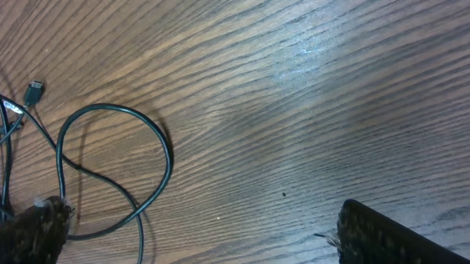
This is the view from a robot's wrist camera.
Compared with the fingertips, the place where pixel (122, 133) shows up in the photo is higher.
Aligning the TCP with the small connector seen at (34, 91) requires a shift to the left.
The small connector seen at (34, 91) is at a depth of 26.8 cm.
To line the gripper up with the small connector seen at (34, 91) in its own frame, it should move 17.3 cm to the left and 2.1 cm down.
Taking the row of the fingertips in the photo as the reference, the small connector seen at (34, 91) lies above it.
